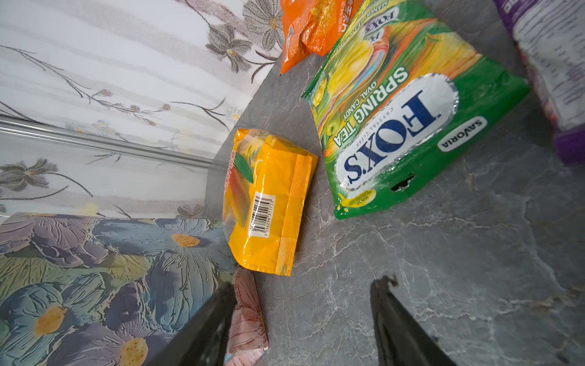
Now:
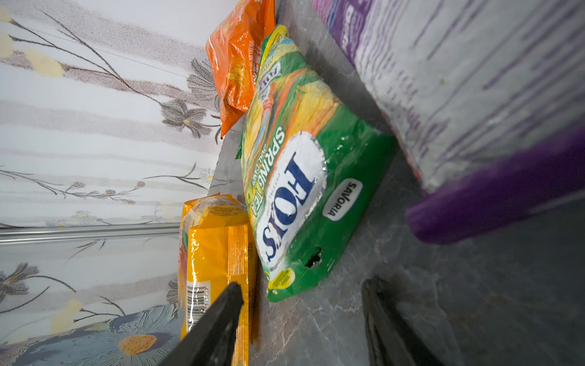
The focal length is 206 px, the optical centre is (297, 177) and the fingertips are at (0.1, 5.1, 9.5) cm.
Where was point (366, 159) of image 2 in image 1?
[504, 102]
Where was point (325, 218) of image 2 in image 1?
[437, 149]
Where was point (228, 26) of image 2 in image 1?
out of view
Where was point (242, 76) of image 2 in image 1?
[325, 14]
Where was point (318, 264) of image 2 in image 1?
[403, 189]
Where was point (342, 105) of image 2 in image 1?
[486, 56]
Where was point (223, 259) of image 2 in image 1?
[288, 180]
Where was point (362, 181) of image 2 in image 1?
[488, 121]
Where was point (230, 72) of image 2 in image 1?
[315, 7]
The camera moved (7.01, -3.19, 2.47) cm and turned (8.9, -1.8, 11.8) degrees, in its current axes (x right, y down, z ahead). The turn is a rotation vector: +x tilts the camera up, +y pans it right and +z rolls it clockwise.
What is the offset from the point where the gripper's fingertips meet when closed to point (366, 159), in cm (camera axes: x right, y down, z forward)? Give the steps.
Same point in image 1: (504, 102)
Lens distortion: small
With the camera's turn undone = (504, 102) rotated by (-8.9, 1.8, -11.8) degrees = (488, 95)
Shift in x = 488 − 366 = 122 px
Pixels from centre = 488 − 297 = 191 px
Depth = (focal length × move right − pixels from centre × move ahead) / shift = (206 × 7.01 − 191 × 2.47) / 122 = (1444.06 − 471.77) / 122 = 972.29 / 122 = 8.0 cm
Right of the camera = (x − centre x) × depth / focal length = (366 − 297) × 8.0 / 206 = 2.7 cm
Down from the camera = (y − centre y) × depth / focal length = (159 − 177) × 8.0 / 206 = -0.7 cm
Offset = (right, down, depth) − fingertips = (2.7, -0.7, 8.0) − (0.1, 5.1, 9.5) = (2.6, -5.8, -1.5) cm
Would the fingertips close on that exact spot? no
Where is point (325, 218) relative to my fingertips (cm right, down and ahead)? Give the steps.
Same point in image 1: (437, 149)
Lens distortion: small
With the camera's turn undone = (437, 149) rotated by (-8.9, 1.8, -11.8) degrees = (438, 152)
Shift in x = 438 − 325 = 113 px
Pixels from centre = 438 − 297 = 141 px
Depth = (focal length × move right − pixels from centre × move ahead) / shift = (206 × 7.01 − 141 × 2.47) / 113 = (1444.06 − 348.27) / 113 = 1095.79 / 113 = 9.7 cm
Right of the camera = (x − centre x) × depth / focal length = (325 − 297) × 9.7 / 206 = 1.3 cm
Down from the camera = (y − centre y) × depth / focal length = (218 − 177) × 9.7 / 206 = 1.9 cm
Offset = (right, down, depth) − fingertips = (1.3, 1.9, 9.7) − (0.1, 5.1, 9.5) = (1.2, -3.2, 0.2) cm
Would the fingertips close on that exact spot? no
